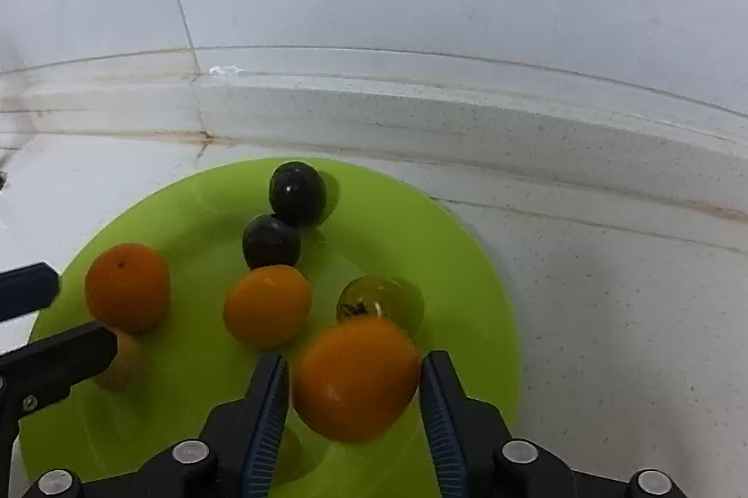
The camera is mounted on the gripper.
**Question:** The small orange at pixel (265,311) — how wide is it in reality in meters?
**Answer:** Approximately 0.036 m.

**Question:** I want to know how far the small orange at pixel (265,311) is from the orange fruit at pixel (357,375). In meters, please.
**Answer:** Approximately 0.079 m.

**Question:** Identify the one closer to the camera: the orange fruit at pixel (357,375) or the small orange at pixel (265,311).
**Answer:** The orange fruit.

